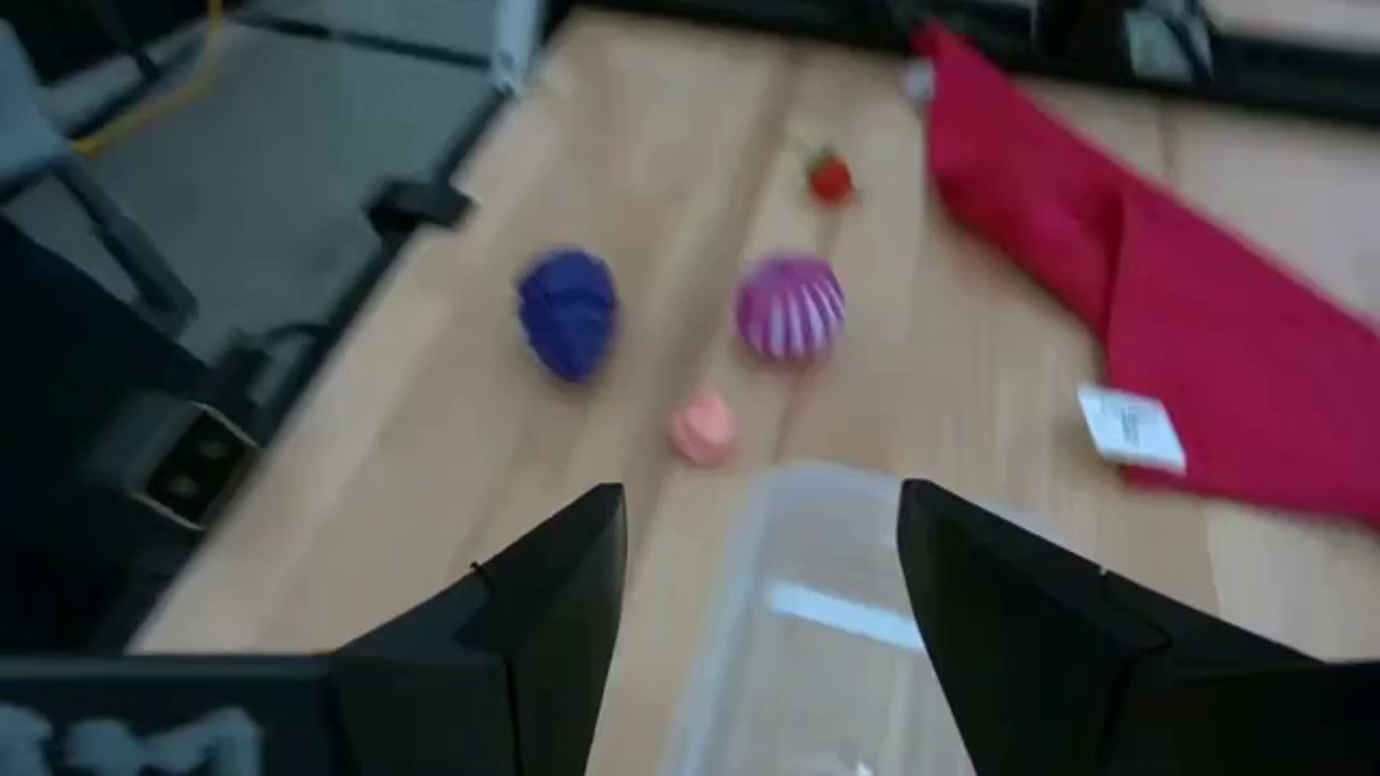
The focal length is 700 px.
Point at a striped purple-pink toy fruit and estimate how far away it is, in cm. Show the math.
Pixel: (788, 292)
Opposite edges: (790, 253), (790, 361)
Size in pixels = 361 - 253 = 108 px
Physical size ~ 5.1 cm
Distance = focal length * physical size / size in pixels = 700 * 5.1 / 108 = 33.1 cm
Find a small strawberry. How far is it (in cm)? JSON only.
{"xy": [826, 173], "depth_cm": 40.5}
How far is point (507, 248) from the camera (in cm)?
39.2
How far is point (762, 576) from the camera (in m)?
0.290
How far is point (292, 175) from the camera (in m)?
1.640
